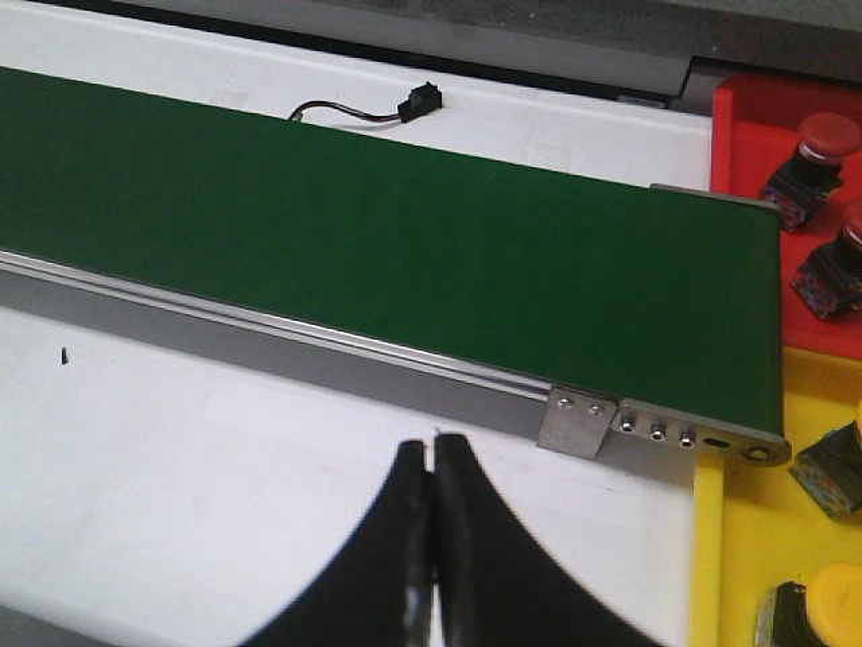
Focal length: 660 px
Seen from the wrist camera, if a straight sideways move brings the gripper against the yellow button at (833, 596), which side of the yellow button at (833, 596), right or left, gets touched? Left.
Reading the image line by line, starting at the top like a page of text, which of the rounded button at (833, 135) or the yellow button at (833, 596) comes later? The yellow button.
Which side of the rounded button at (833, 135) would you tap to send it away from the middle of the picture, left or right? Left.
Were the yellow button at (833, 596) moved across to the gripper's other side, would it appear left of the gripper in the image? Yes.
